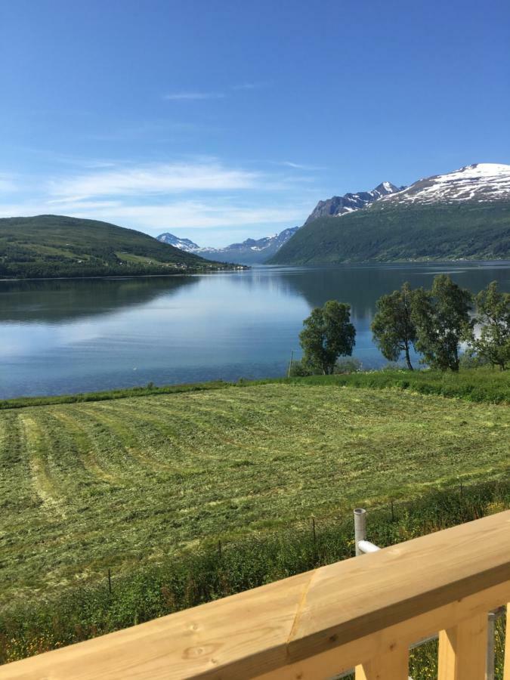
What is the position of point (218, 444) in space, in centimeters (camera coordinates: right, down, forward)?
(-189, 545, 2698)

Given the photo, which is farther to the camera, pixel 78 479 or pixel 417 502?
pixel 78 479

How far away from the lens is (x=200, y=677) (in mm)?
1339

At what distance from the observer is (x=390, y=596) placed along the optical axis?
5.26 feet

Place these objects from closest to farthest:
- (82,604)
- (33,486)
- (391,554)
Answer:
1. (391,554)
2. (82,604)
3. (33,486)

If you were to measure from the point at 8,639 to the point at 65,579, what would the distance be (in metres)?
4.03

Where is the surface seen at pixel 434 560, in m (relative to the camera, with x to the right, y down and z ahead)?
(0.60, 0.74, 1.74)

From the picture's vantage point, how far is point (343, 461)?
21156 millimetres

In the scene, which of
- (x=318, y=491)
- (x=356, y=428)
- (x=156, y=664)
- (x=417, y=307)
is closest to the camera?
(x=156, y=664)

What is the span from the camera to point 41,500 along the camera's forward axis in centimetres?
1886

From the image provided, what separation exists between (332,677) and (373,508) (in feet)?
48.4

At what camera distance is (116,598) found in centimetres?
962

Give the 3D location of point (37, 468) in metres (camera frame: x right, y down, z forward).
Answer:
(-9.98, 5.91, 23.77)

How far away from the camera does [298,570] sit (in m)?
10.3

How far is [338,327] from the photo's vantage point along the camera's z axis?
61.0m

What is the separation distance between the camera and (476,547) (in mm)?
1814

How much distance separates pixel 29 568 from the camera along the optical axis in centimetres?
1303

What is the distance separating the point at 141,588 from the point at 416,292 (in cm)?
4957

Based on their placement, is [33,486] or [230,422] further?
[230,422]

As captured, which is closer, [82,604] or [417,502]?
[82,604]

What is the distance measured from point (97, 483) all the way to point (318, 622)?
21.0 m

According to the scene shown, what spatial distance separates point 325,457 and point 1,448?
17.3m

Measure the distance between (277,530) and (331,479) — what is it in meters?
5.19
